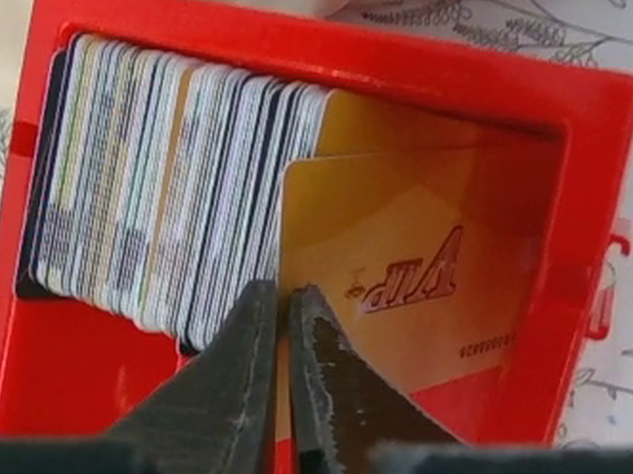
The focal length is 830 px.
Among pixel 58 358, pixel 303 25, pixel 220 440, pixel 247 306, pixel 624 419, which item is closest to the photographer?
pixel 220 440

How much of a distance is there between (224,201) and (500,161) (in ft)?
0.167

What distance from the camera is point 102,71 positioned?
0.162m

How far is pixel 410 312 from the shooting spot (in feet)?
0.485

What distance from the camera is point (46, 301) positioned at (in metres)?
0.177

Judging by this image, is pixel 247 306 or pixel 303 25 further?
pixel 303 25

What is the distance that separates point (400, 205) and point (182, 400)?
62mm

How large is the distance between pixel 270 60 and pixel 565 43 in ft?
0.294

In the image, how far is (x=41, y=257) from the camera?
0.171 meters

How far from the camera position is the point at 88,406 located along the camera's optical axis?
19.2cm

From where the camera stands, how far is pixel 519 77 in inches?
5.35

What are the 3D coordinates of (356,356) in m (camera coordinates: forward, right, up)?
(0.106, 0.005, -0.015)

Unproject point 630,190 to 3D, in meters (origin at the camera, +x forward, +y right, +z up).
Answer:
(0.202, 0.076, 0.012)

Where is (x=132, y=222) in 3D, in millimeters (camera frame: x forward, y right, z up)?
(162, -36, 3)

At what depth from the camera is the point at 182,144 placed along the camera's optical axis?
0.156 m

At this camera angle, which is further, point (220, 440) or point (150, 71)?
point (150, 71)

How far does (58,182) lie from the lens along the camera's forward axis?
6.60 inches

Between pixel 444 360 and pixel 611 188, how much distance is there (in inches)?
1.78

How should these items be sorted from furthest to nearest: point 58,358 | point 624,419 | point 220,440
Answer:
point 624,419 > point 58,358 > point 220,440

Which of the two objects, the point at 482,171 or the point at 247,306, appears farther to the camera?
the point at 482,171

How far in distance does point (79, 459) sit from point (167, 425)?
5.1 cm

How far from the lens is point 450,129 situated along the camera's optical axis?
5.81 inches

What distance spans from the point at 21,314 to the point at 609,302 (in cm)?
13.5
